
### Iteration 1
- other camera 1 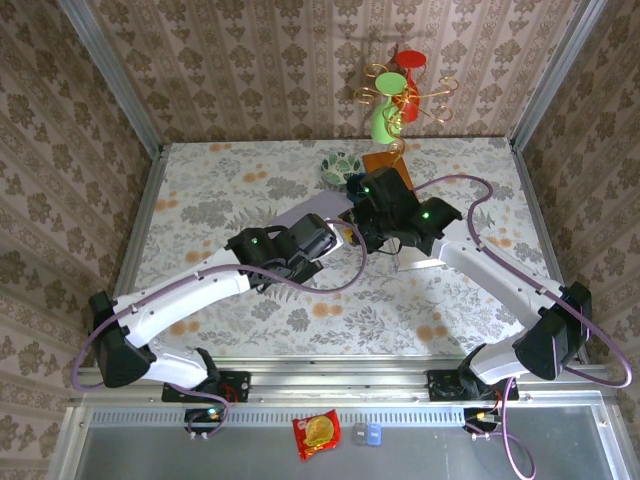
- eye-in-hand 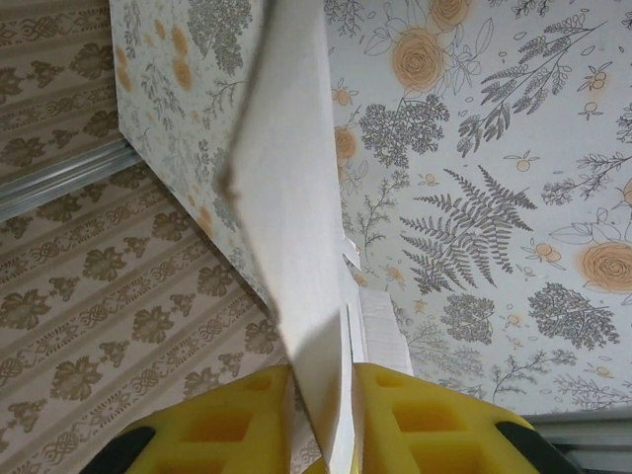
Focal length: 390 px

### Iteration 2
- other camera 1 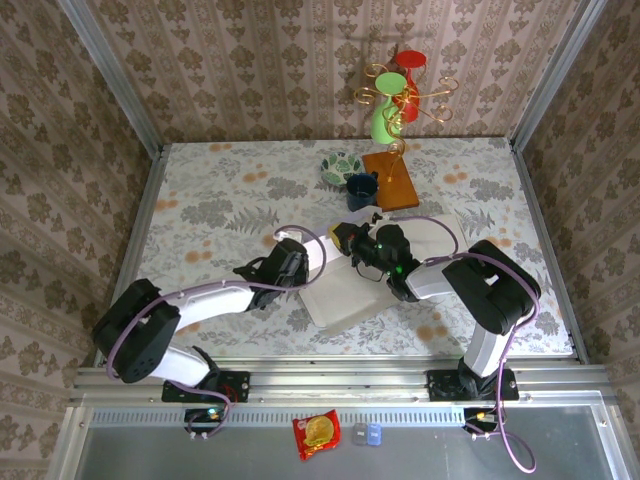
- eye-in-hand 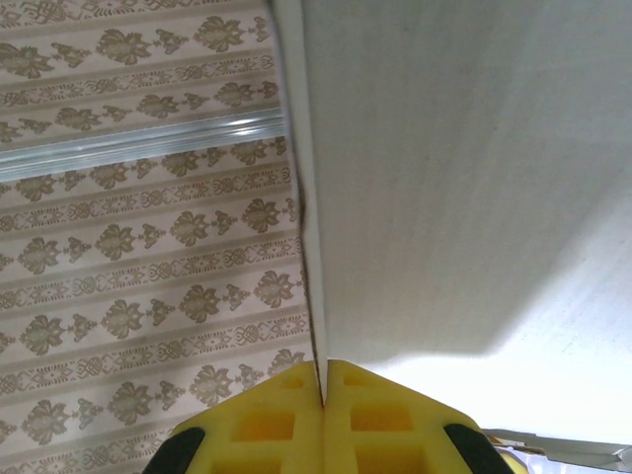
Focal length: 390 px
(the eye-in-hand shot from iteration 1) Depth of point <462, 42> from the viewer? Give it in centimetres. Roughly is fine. Looking through the camera, point <462, 42> is about 25 cm away.
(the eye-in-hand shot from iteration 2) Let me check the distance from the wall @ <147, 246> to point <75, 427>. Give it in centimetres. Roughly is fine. The Euclidean distance from the wall @ <147, 246> to point <75, 427> measures 32 cm.
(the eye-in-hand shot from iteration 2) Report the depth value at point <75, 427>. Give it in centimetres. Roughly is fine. The depth of point <75, 427> is 63 cm.
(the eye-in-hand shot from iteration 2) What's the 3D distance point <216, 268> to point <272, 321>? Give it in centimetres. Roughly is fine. The straight-line distance between point <216, 268> and point <272, 321> is 14 cm.
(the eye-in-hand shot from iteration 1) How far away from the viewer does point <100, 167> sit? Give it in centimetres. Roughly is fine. As far as I can tell, point <100, 167> is 74 cm from the camera.
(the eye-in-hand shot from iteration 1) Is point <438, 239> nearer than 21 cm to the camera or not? No.
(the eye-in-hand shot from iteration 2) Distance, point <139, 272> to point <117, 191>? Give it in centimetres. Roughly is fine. The direct distance between point <139, 272> and point <117, 191> works out to 16 cm.
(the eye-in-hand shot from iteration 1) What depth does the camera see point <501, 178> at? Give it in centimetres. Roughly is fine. Relative to the camera, point <501, 178> sits at a depth of 28 cm.
